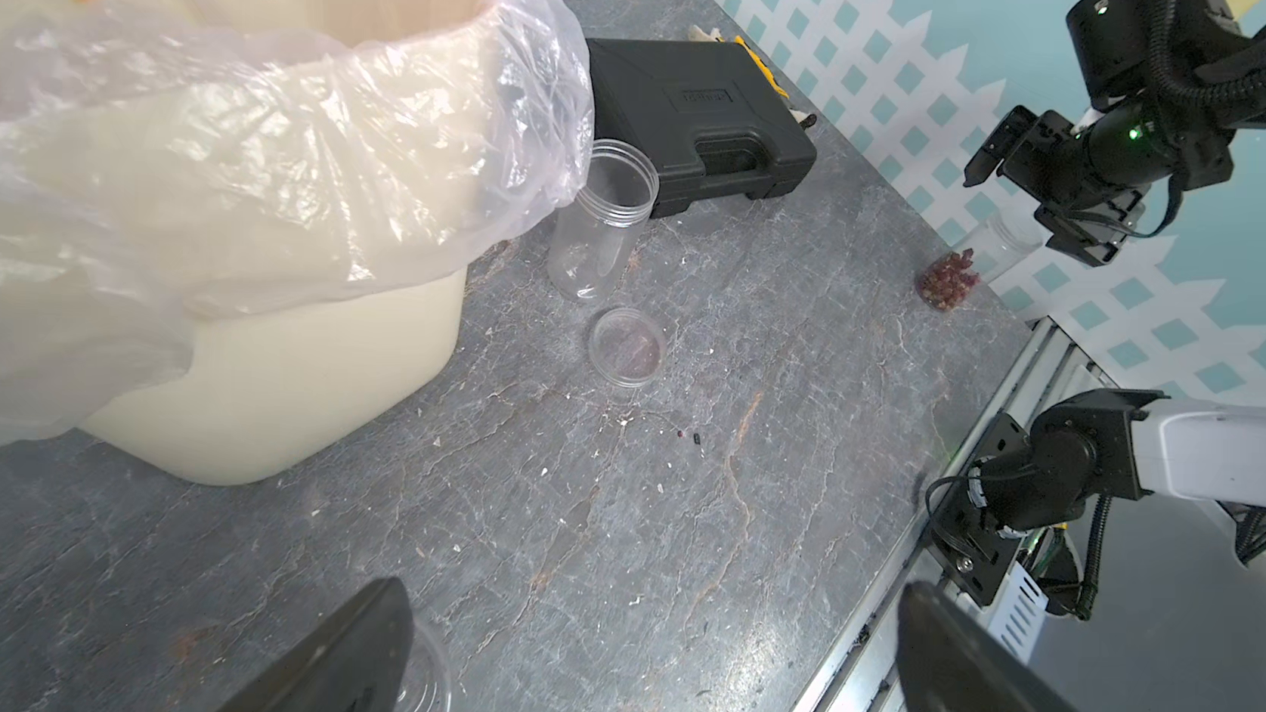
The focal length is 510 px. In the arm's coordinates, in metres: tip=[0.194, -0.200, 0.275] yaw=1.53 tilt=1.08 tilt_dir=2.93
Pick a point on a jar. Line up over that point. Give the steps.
Jar: pixel (599, 224)
Where the gripper would land: (512, 658)
Gap right in the picture ≈ 0.015 m
Gap up in the picture ≈ 0.244 m
Picture right, in the arm's axes = (cos(yaw), sin(yaw)) = (cos(1.53), sin(1.53)) = (0.041, 0.999)
Picture up, in the arm's axes = (-sin(yaw), cos(yaw)) = (-0.999, 0.041)
Move = gap right · picture right + gap up · picture up = 0.015 · (0.041, 0.999) + 0.244 · (-0.999, 0.041) = (-0.243, 0.025) m
Goal = tip + move = (0.194, -0.200) + (-0.243, 0.025) = (-0.049, -0.175) m
Distance to move = √((-0.243)² + 0.025²) = 0.244 m
Lined up before the move (within 0.02 m)? 0.244 ≥ 0.02, so no
